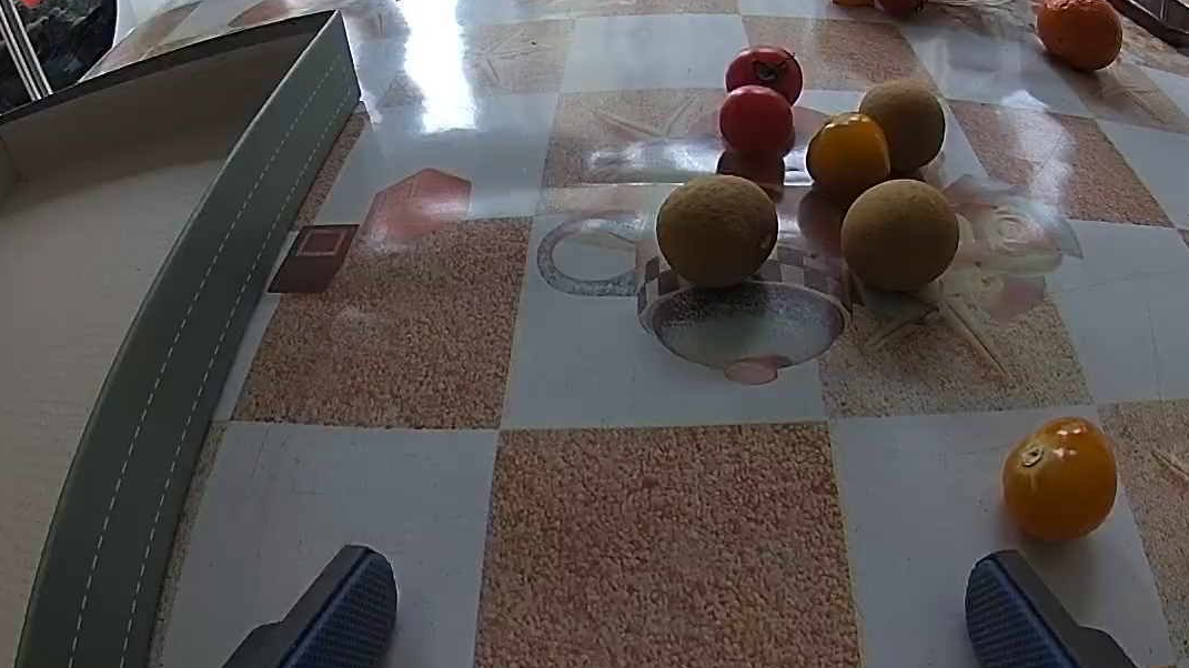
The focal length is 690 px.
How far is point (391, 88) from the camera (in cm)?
22.0
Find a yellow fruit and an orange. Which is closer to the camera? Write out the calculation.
Yellow fruit: pixel (902, 233), depth ≈ 14.4 cm
Orange: pixel (1061, 468), depth ≈ 10.7 cm
Comparison: 10.7 < 14.4
Closer: orange
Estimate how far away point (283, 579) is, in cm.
11.1
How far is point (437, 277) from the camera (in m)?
0.16
